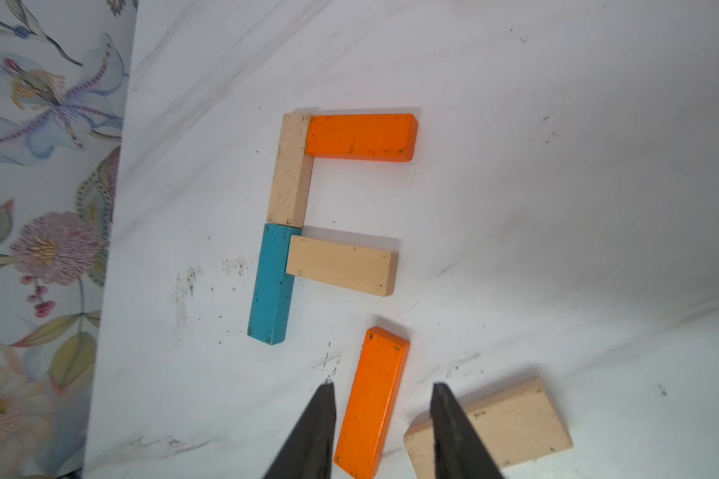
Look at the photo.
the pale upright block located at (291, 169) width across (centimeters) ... 3.2
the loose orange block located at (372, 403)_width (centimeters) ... 3.1
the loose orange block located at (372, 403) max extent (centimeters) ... 9.5
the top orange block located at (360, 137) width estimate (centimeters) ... 3.1
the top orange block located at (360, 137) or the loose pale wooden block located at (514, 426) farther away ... top orange block
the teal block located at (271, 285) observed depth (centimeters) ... 24.3
